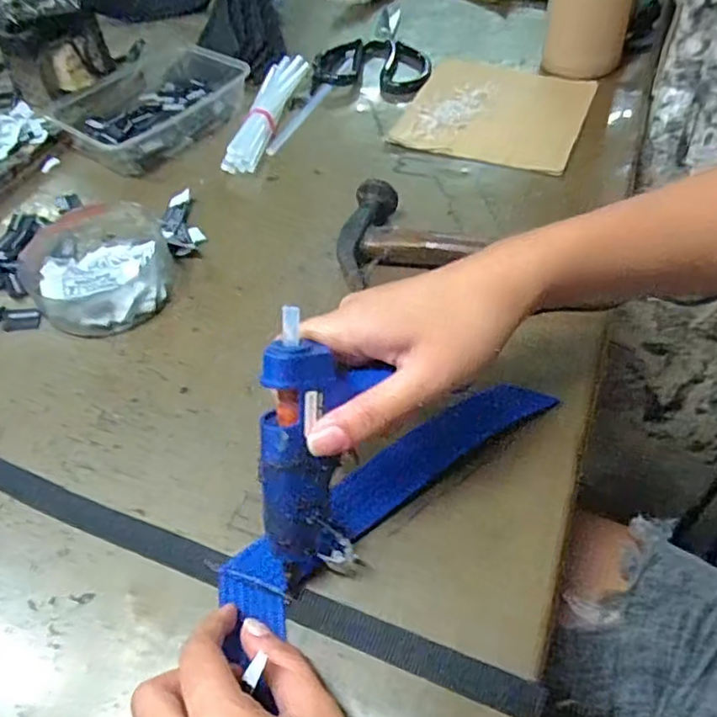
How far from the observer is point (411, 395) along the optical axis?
267 millimetres

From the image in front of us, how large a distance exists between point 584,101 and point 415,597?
49.4 cm

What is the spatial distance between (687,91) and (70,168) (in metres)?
0.560

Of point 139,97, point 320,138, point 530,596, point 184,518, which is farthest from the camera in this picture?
point 139,97

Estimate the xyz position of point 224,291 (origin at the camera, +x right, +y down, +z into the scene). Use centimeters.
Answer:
(-9.9, -4.9, 45.8)

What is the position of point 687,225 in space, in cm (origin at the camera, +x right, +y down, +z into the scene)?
(15.4, -6.2, 29.2)

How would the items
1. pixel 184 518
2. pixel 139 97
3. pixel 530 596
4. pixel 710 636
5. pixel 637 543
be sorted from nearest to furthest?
pixel 530 596, pixel 184 518, pixel 710 636, pixel 637 543, pixel 139 97

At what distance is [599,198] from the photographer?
0.497 m

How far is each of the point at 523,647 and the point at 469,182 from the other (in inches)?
14.48

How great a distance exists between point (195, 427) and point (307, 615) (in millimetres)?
135

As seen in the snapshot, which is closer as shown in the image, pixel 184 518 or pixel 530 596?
pixel 530 596

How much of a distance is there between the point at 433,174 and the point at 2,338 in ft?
1.178

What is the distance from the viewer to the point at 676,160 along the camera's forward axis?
59.4 centimetres

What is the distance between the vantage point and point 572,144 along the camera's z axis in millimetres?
530

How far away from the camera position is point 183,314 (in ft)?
1.454

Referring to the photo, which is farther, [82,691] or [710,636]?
[710,636]

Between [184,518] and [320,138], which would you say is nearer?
[184,518]

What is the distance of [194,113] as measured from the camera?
58.9 centimetres

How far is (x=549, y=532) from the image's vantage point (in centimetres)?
32.7

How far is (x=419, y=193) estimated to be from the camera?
51.5 cm

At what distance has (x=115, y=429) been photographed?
1.245ft

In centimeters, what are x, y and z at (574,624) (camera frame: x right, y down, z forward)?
(15.3, 18.9, 44.3)

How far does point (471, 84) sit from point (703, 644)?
20.27 inches
